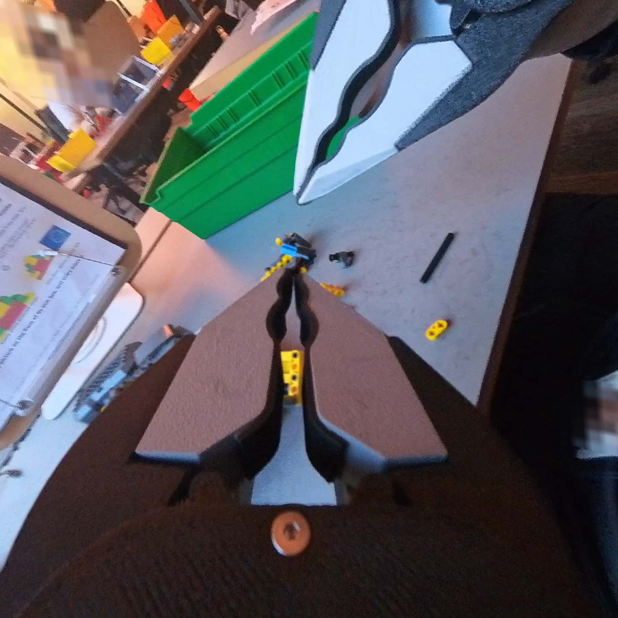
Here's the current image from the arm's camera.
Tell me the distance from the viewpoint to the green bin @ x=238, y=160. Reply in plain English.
It's 38.9 centimetres away.
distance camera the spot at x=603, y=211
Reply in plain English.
It's 28.2 centimetres away.
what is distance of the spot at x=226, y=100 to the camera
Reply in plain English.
Approximately 51.3 centimetres.
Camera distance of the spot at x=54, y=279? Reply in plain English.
Approximately 41.3 centimetres.
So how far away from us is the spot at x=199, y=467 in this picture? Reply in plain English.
I'd say 6.3 centimetres.
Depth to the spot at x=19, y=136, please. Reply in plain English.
The depth is 331.8 centimetres.
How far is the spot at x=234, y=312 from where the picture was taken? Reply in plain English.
Close to 10.3 centimetres.
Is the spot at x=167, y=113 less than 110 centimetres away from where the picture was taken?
no
